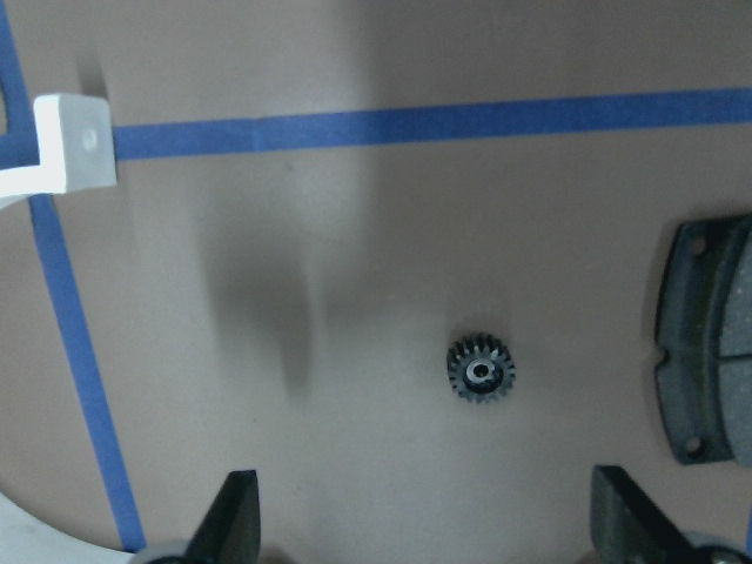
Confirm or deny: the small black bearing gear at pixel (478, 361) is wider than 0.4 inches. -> yes
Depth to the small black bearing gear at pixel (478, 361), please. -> 17.9 centimetres
